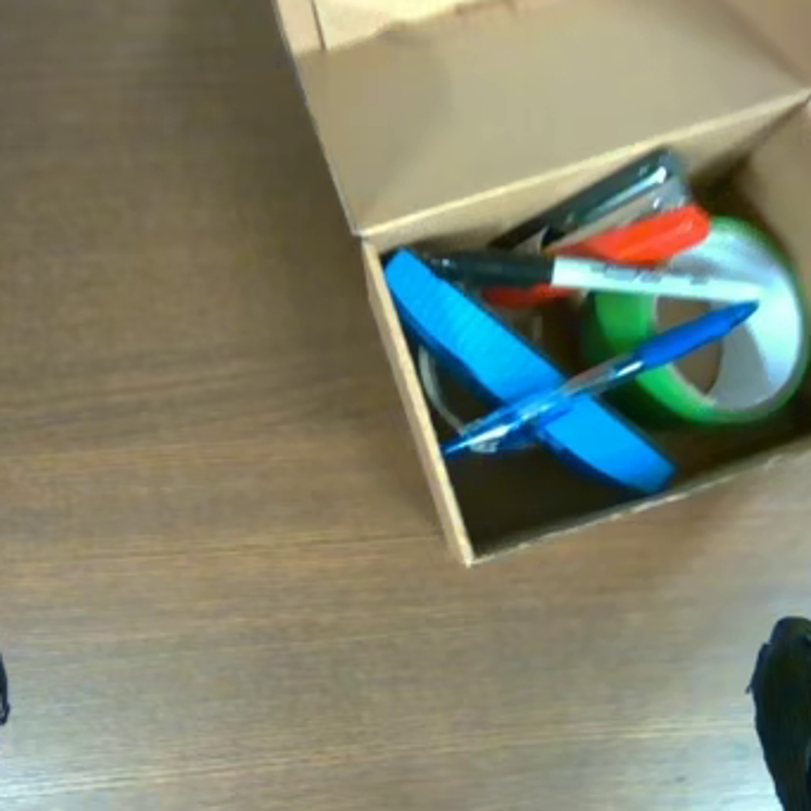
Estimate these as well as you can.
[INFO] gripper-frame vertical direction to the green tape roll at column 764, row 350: down
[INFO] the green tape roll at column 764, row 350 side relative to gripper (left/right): right
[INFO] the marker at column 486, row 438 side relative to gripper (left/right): right
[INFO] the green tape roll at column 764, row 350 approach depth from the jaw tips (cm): 25
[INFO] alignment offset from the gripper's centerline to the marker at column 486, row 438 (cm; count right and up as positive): (4, -8)
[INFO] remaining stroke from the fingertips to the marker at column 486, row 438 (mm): 197
